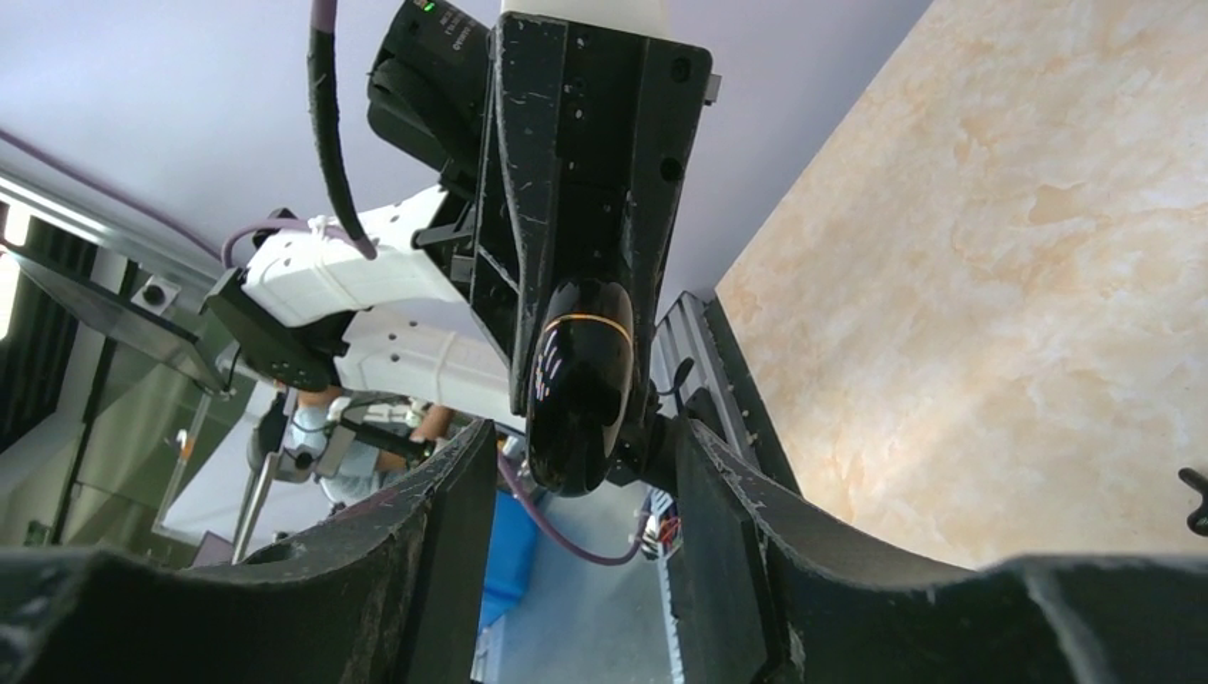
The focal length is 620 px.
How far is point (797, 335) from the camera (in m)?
0.55
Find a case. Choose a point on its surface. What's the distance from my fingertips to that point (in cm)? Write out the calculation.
Where the fingertips would meet: at (587, 431), depth ≈ 14.9 cm
Case: at (577, 376), depth ≈ 13.5 cm
Ahead = object depth - fingertip depth = 13.5 - 14.9 = -1.4 cm
Right of the fingertips ≈ -0.2 cm
Down from the fingertips ≈ -1.4 cm
Distance = √(ahead² + right² + down²) = √((-1.4)² + (-0.2)² + (-1.4)²) = 2.0 cm
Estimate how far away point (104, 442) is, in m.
4.02
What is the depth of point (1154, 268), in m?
0.30
